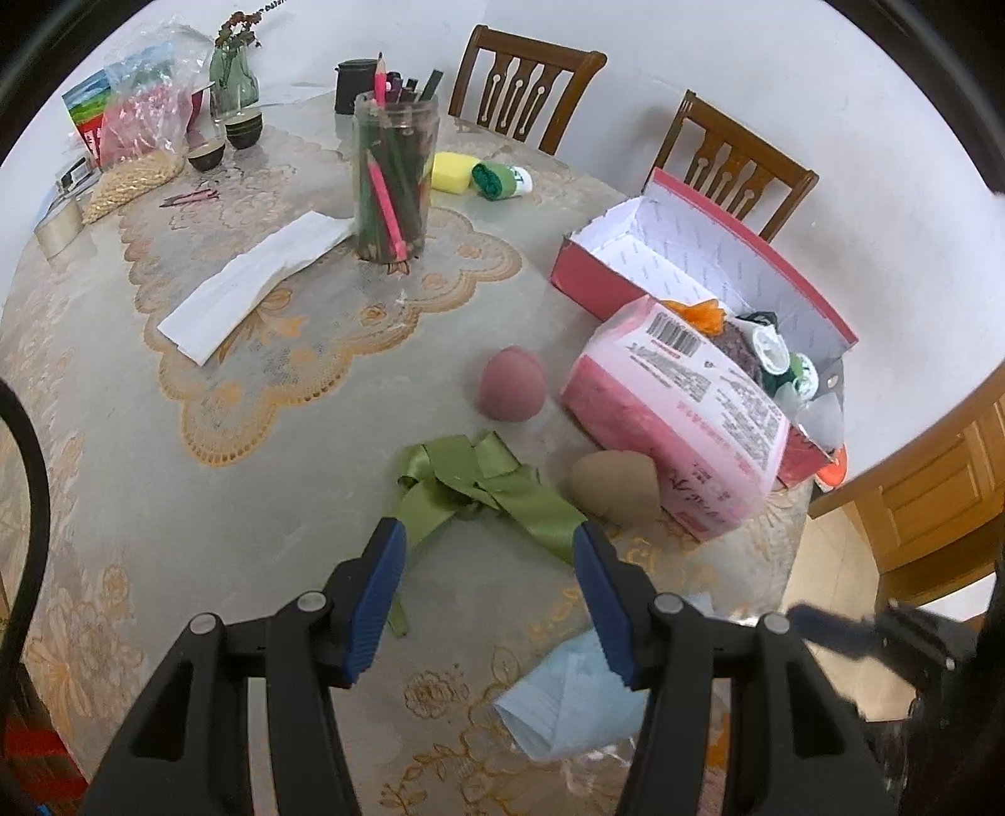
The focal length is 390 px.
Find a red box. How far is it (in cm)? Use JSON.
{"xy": [704, 275], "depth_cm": 34.6}
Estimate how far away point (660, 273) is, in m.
0.34
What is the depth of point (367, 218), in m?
0.25
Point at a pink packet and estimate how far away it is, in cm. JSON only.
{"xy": [675, 413], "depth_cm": 18.8}
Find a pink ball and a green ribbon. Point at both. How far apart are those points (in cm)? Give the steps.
Pink ball: pixel (512, 383), depth ~ 20.7 cm
Green ribbon: pixel (477, 483), depth ~ 20.1 cm
Offset in the image plane ~ 5.6 cm
Depth offset = 20.7 - 20.1 = 0.6 cm
Total distance = sqrt(offset in the image plane**2 + depth offset**2) = sqrt(5.6**2 + 0.6**2) = 5.6 cm
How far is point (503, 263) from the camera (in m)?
0.31
